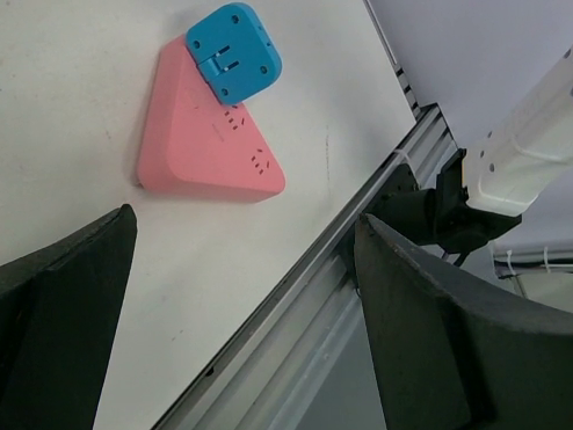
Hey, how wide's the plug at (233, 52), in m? Somewhere near 0.057 meters.
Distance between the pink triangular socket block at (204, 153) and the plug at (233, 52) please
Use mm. I'd say 75 millimeters.
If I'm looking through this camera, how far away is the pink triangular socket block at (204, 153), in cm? Estimated at 31.8 centimeters.
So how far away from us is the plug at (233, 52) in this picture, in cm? Somewhere near 32.5 centimeters.
